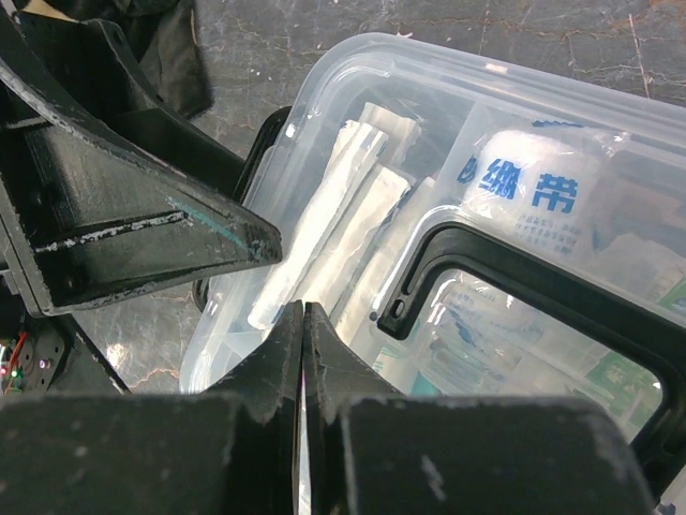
Q: Compute the depth of the spot at (x=637, y=315) in camera coordinates. Answer in cm.
A: Around 11.1 cm.
Q: How far is the spot at (x=373, y=200) from me, looking through this camera (cm)?
A: Looks like 15.7 cm.
Q: Distance of the spot at (x=431, y=146) from the lens (cm)?
A: The camera is 15.0 cm from the spot at (x=431, y=146).
Q: the spot at (x=284, y=188) further from lens than the spot at (x=470, y=133)
A: Yes.
Q: What's the 3D distance the spot at (x=431, y=146) to the spot at (x=470, y=133) (cm)?
A: It's about 1.3 cm.
Q: From where the camera stands, is the spot at (x=389, y=350) or the spot at (x=552, y=269) closer?
A: It's the spot at (x=552, y=269).
Q: I need the actual distance from the spot at (x=284, y=188) to the spot at (x=637, y=315), not the on-screen one. Answer in cm.
A: Just about 11.6 cm.
